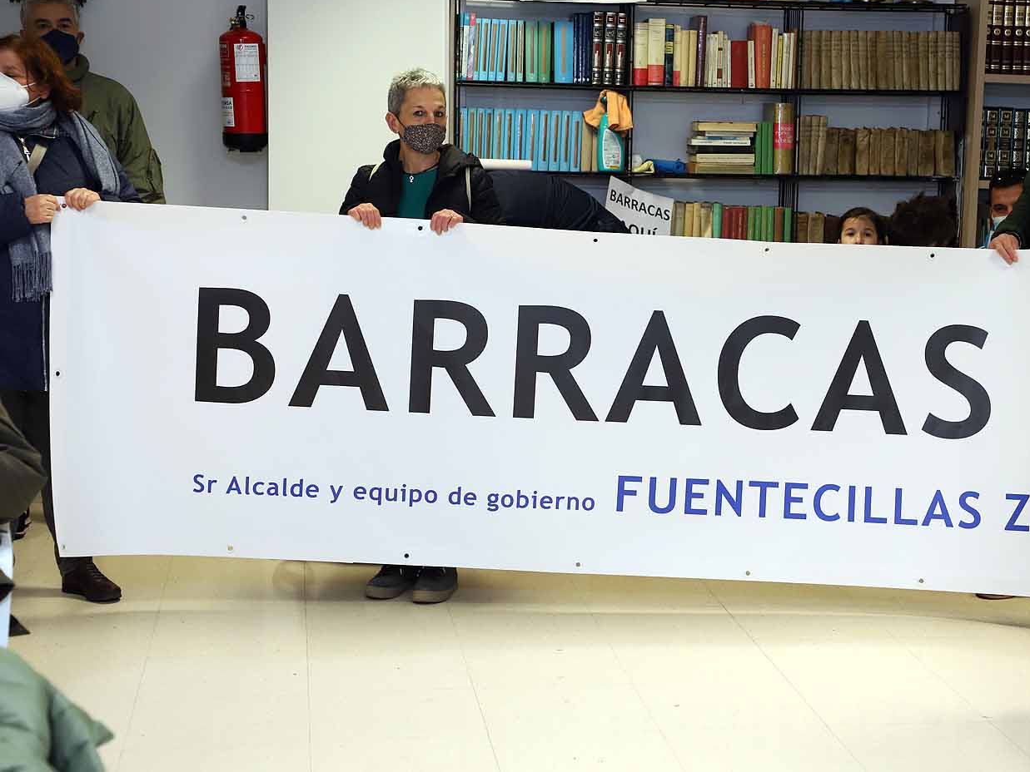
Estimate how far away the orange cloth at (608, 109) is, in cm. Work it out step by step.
Opposite edges: (583, 114), (632, 114)
Physical size ≈ 23.7 cm
Size in the image = 632 − 583 = 49 px
Focal length ≈ 1310 px
Depth = focal length × physical size ÷ size in the image = 1310 × 23.7 ÷ 49 = 633.6 cm
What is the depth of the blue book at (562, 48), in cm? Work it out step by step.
Opposite edges: (563, 20), (563, 83)
Physical size ≈ 30.3 cm
Size in the image = 83 − 20 = 63 px
Depth = focal length × physical size ÷ size in the image = 1310 × 30.3 ÷ 63 = 630.0 cm
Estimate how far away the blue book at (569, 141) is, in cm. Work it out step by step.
Opposite edges: (572, 111), (568, 171)
Physical size ≈ 29.1 cm
Size in the image = √((572 − 568)² + (171 − 111)²) = 60 px
Depth = focal length × physical size ÷ size in the image = 1310 × 29.1 ÷ 60 = 635.4 cm
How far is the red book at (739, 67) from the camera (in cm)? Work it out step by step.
Opposite edges: (739, 39), (739, 88)
Physical size ≈ 23.6 cm
Size in the image = 88 − 39 = 49 px
Depth = focal length × physical size ÷ size in the image = 1310 × 23.6 ÷ 49 = 630.9 cm
